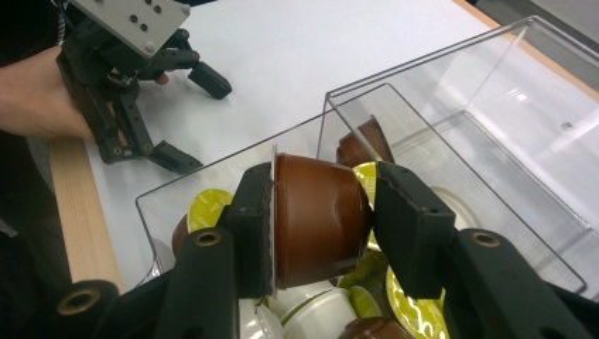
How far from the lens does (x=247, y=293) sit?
0.076m

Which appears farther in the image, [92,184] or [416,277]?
[92,184]

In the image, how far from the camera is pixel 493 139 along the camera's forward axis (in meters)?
0.309

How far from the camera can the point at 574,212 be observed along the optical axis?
26.8cm

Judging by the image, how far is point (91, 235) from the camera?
0.869 feet

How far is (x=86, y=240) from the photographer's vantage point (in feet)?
0.862

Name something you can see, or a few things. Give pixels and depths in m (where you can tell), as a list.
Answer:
- clear box [495, 133]
- brown coffee capsule [318, 218]: 0.086 m

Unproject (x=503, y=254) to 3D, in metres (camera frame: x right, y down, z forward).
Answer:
(0.042, 0.017, 0.062)

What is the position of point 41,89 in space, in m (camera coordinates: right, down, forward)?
(-0.197, -0.061, 0.234)

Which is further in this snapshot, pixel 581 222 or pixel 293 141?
pixel 581 222

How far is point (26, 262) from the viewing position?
285mm

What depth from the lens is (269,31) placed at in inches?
15.29

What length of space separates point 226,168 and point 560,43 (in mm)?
257

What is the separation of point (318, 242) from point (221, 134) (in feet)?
0.782

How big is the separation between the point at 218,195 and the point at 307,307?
0.265 ft

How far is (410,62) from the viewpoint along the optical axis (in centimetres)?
19.9

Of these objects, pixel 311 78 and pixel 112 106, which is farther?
pixel 311 78

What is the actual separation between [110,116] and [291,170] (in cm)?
19.4
